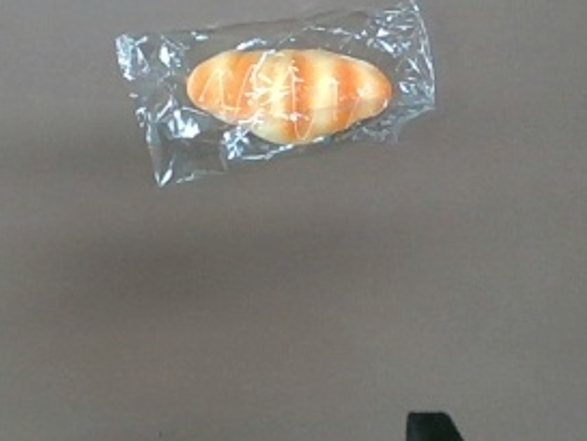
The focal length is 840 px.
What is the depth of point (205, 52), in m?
0.553
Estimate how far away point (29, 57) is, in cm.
55.8
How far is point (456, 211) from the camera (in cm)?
57.9
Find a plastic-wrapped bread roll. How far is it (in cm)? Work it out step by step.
Position in the image: (293, 97)
Endpoints: (190, 96), (390, 96)
Size in the image = 390 - 190 = 200 px
Real size ≈ 13.2 cm
Depth = focal length · real size / size in the image = 840 · 13.2 / 200 = 55.4 cm
